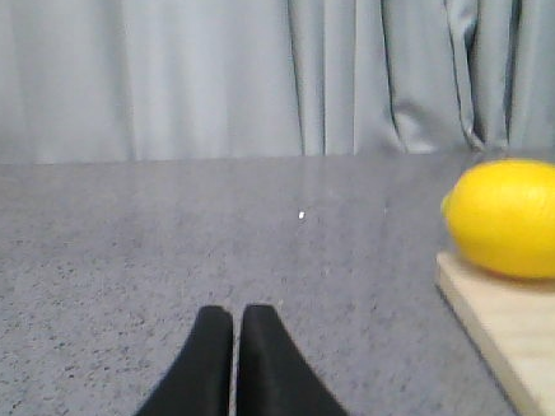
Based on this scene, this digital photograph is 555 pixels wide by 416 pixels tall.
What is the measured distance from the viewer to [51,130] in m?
0.702

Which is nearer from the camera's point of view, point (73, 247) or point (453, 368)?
point (453, 368)

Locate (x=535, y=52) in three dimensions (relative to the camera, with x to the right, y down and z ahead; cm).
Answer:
(27.7, -16.8, 69.3)

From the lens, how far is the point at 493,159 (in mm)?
691

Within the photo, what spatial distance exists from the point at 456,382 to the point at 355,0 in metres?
0.471

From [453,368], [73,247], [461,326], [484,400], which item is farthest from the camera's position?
[73,247]

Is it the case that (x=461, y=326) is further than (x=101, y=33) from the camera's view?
No

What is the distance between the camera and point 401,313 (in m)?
0.374

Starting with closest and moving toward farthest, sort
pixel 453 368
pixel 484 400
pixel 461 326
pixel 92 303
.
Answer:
1. pixel 484 400
2. pixel 453 368
3. pixel 461 326
4. pixel 92 303

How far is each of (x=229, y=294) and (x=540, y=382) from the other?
184 millimetres

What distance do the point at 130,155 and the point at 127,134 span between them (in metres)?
0.026

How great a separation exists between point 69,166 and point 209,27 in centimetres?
22.2

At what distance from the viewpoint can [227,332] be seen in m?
0.101

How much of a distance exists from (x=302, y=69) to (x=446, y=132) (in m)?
0.179

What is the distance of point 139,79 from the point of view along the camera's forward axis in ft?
2.286

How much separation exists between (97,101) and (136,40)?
82 mm

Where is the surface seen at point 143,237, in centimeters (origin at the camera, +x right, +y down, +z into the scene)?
(-10.6, 2.3, 49.1)

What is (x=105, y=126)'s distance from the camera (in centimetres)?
70.5

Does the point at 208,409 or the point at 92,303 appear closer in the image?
the point at 208,409

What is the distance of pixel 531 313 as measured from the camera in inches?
13.21

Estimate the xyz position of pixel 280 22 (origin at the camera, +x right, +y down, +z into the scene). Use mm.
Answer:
(4, -204, 680)

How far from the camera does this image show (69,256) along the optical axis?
45.8 cm

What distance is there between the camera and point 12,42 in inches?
26.18
